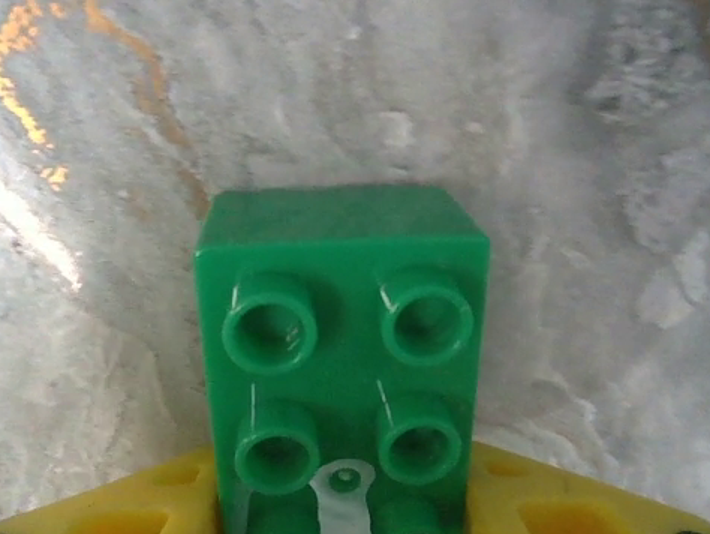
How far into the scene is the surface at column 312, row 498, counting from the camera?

Approximately 0.075 m.

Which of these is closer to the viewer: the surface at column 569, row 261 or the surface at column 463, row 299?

The surface at column 463, row 299.

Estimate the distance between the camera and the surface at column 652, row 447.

Approximately 0.111 m.

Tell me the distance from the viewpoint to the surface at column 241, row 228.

Approximately 0.066 m.

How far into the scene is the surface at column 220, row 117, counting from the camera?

Approximately 0.074 m.

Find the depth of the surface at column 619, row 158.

Approximately 0.086 m.

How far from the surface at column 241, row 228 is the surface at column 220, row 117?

Approximately 0.017 m.

